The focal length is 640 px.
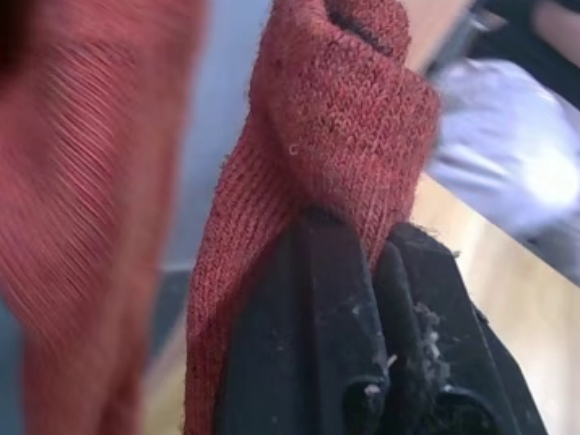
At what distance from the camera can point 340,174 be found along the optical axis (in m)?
0.085

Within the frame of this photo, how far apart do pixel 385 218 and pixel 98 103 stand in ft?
0.175

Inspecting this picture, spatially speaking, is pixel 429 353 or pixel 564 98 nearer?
pixel 429 353

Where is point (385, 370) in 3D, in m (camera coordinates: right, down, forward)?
(0.009, 0.015, 0.063)

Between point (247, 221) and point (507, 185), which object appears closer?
point (247, 221)

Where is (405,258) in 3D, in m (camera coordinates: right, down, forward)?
(0.015, 0.005, 0.081)

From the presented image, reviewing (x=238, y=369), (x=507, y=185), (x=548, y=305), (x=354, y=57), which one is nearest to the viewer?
(x=238, y=369)

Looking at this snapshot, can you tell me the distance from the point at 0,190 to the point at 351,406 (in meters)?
0.072

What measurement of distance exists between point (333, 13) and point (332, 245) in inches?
1.53

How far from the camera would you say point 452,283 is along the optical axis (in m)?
0.078

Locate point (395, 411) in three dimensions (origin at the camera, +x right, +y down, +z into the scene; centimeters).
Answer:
(1.1, 2.0, 6.7)

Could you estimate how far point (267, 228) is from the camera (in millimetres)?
93

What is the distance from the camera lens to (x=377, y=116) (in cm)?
8.8

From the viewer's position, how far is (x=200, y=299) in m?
0.094

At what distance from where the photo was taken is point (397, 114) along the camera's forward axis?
8.9 centimetres

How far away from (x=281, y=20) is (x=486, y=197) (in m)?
0.854

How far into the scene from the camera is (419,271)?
7.8 cm

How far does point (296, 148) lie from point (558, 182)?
2.900ft

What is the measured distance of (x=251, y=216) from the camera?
3.68 inches

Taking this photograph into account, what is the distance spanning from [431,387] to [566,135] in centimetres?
97.2

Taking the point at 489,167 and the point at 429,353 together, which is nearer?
the point at 429,353

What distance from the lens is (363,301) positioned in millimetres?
69

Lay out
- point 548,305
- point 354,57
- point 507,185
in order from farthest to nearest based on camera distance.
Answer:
point 507,185, point 548,305, point 354,57
